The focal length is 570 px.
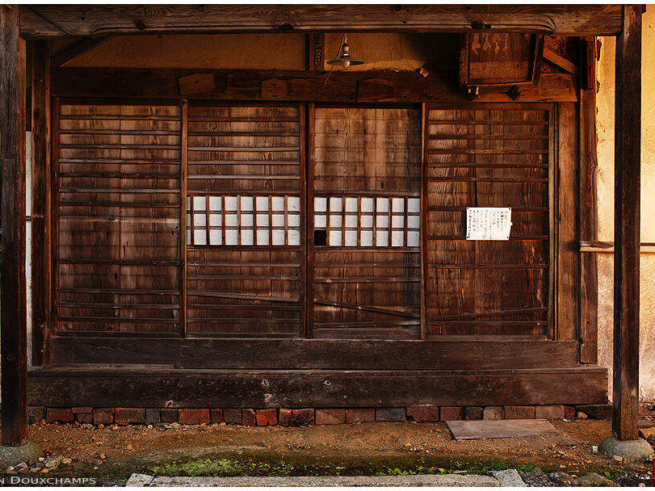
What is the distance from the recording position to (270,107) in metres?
5.92

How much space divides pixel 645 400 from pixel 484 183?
9.72ft

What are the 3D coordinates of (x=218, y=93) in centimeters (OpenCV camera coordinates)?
(-111, -155, 581)

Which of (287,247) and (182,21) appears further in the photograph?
(287,247)

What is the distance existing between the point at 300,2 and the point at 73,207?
3.20m

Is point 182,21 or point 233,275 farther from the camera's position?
point 233,275

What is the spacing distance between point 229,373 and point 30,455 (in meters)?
1.91

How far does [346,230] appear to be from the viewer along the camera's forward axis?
600 cm

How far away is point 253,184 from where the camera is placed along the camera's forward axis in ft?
19.5

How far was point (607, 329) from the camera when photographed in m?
6.17

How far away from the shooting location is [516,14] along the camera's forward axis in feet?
15.1

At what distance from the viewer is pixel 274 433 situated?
5634 millimetres

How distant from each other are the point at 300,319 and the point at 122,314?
6.15ft

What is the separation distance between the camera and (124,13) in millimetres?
4557

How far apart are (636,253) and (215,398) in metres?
4.09

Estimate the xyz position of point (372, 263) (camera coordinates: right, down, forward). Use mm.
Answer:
(473, 191, 6005)

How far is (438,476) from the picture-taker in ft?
14.8

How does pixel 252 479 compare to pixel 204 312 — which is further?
pixel 204 312

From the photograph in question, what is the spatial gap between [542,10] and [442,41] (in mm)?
1417

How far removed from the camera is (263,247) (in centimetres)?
594

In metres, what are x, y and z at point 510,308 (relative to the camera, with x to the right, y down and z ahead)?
(1.93, 0.67, 6.08)
